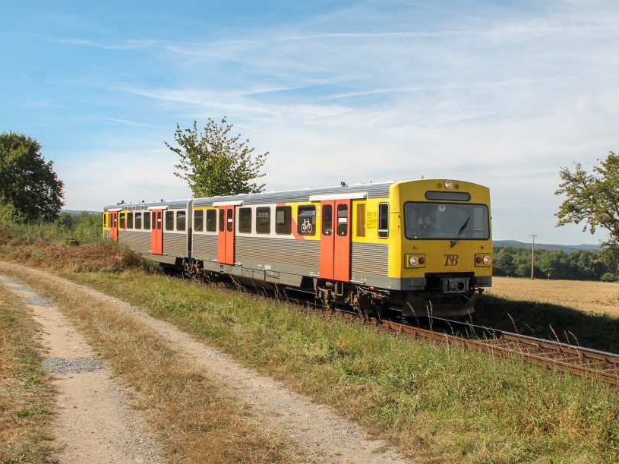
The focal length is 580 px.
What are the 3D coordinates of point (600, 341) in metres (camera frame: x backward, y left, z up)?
(-12.86, -6.49, -2.44)

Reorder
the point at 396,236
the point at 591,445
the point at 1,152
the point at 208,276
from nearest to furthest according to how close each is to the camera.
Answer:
1. the point at 591,445
2. the point at 396,236
3. the point at 208,276
4. the point at 1,152

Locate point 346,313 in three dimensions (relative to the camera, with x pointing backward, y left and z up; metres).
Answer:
(-13.18, -0.85, -1.85)

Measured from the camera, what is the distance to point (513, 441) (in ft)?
16.9

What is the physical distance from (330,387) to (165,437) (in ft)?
7.44

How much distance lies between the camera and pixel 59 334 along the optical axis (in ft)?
34.6

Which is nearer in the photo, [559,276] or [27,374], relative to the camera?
[27,374]

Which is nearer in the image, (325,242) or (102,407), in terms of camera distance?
(102,407)

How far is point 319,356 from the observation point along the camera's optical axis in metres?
8.41

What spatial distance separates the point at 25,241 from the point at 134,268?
9242 mm

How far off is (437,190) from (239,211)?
7522 millimetres

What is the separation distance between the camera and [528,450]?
505 cm

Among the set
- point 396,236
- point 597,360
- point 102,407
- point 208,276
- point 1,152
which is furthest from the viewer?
point 1,152

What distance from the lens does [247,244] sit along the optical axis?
17.5 m

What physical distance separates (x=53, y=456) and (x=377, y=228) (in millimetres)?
8069

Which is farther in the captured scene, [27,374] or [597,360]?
[597,360]

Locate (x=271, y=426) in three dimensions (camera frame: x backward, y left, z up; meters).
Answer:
(-5.90, 0.38, -1.97)

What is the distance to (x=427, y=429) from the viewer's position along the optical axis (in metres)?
5.62

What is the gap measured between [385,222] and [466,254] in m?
2.00

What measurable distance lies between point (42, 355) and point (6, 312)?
12.7ft

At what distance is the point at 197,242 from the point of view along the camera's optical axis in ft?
68.9

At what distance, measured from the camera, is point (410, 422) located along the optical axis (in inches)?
231

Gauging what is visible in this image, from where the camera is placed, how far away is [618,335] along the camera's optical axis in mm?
12788
